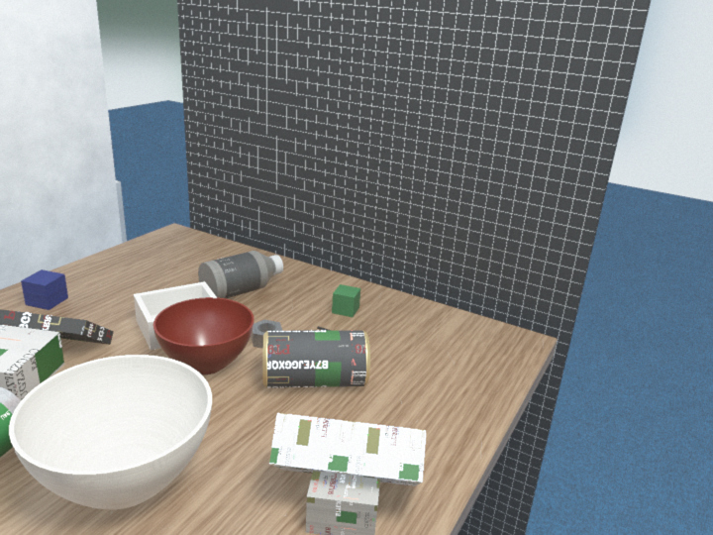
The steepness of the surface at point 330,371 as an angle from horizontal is 83 degrees.
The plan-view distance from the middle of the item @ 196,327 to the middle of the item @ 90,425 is 7.8 inches.
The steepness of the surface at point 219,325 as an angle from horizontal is 59 degrees.
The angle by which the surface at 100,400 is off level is 62 degrees.
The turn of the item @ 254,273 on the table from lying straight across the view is 39 degrees.
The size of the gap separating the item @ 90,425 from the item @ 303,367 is 3.9 inches.
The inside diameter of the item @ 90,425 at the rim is 6.3 inches.
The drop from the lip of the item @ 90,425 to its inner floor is 3.1 inches.
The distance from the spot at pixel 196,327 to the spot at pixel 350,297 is 8.6 inches.
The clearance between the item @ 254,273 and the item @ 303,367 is 6.6 inches.
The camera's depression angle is 25 degrees.
